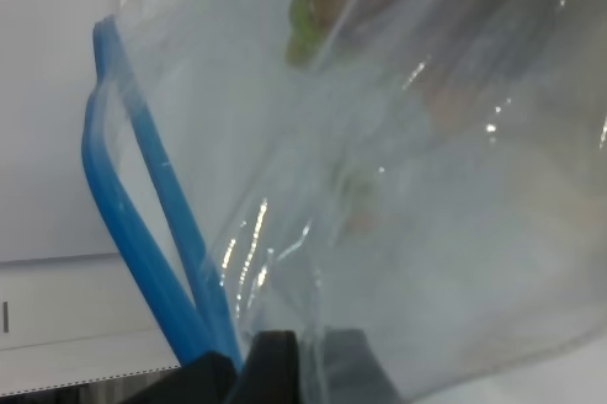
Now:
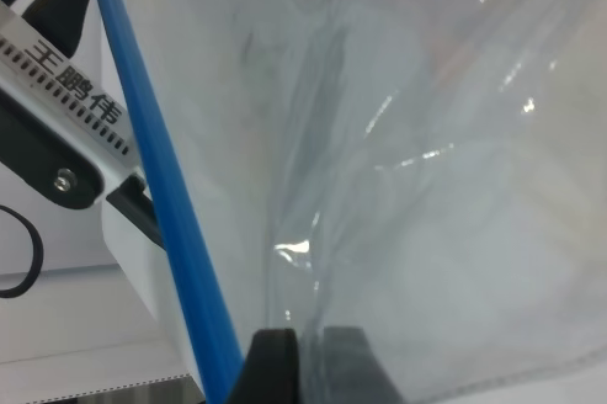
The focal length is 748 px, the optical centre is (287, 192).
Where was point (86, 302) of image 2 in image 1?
[100, 288]
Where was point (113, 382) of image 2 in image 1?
[126, 368]
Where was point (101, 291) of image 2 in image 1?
[115, 277]
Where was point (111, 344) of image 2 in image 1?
[124, 330]
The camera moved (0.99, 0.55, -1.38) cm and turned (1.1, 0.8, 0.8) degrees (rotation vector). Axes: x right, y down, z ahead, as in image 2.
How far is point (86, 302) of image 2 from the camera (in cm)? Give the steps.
Same point in image 1: (100, 288)
Lens distortion: small
With the camera's turn undone = (100, 288) rotated by (-1.1, -0.8, -0.8) degrees = (90, 306)
Disparity in x = 90 − 86 = 4 px, too small to triangulate
Depth by eye ≈ 144.1 cm
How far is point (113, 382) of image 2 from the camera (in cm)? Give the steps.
Same point in image 1: (126, 368)
Lens distortion: small
With the camera's turn undone = (126, 368) rotated by (-1.1, -0.8, -0.8) degrees = (117, 386)
Disparity in x = 117 − 113 = 4 px, too small to triangulate
Depth by eye ≈ 153.4 cm
